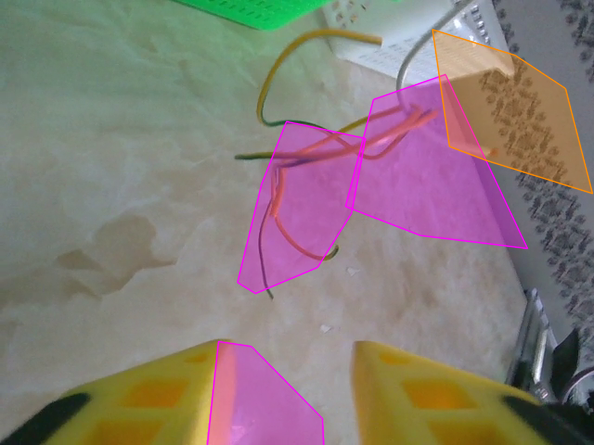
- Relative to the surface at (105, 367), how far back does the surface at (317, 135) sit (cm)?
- 14.3 centimetres, approximately.
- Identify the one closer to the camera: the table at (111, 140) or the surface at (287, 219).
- The nearer one is the table at (111, 140).
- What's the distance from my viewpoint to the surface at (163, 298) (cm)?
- 15.4 centimetres or so.
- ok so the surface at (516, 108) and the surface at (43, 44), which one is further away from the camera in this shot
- It's the surface at (516, 108).
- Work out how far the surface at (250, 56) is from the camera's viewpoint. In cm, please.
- It's 24.2 centimetres away.
